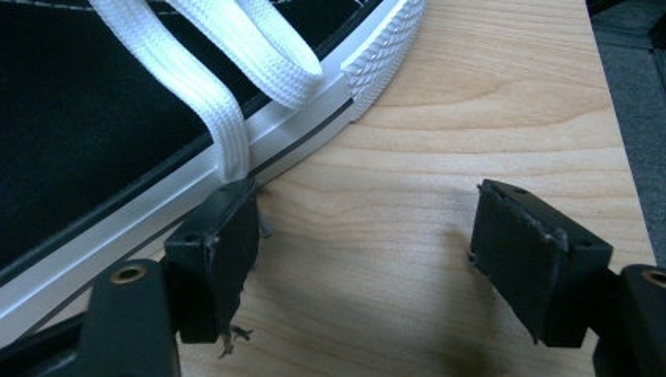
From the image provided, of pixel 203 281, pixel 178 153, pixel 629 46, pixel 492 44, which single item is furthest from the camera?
pixel 629 46

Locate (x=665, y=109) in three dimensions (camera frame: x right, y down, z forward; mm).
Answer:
(945, -224, 966)

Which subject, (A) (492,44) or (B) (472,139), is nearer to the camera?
(B) (472,139)

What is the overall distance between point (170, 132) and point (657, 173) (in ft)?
3.852

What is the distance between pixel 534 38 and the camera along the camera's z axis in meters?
0.152

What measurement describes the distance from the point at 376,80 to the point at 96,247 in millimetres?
100

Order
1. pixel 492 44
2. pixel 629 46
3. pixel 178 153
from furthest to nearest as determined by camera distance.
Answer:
pixel 629 46 → pixel 492 44 → pixel 178 153

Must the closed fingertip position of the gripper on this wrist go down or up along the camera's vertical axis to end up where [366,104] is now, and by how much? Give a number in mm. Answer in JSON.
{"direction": "up", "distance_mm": 38}

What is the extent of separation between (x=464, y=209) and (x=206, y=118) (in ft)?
0.273

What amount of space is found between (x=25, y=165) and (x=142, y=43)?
0.036 metres

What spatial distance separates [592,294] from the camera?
64 millimetres

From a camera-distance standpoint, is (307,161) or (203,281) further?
(307,161)

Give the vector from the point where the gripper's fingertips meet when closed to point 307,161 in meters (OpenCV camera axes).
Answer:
(-0.018, -0.016, 0.009)

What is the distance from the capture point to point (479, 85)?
0.138 metres

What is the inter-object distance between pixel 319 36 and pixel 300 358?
0.094 metres

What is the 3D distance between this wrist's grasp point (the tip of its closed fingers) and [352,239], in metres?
0.011

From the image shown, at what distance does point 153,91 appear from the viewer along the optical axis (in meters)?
0.081

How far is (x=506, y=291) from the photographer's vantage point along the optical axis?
0.253 ft

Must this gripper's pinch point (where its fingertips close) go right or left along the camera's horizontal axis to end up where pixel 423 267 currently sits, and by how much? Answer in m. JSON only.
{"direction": "right", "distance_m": 0.019}

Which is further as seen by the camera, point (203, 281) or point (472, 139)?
point (472, 139)

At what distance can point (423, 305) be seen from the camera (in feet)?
0.326

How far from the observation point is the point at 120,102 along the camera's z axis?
78mm

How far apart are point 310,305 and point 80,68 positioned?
0.081 metres

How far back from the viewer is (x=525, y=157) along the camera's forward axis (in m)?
0.121

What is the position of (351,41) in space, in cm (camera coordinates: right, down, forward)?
(0.6, -4.7, 10.9)

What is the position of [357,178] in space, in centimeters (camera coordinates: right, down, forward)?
(0.9, -0.3, 11.8)

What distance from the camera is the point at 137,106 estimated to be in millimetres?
80
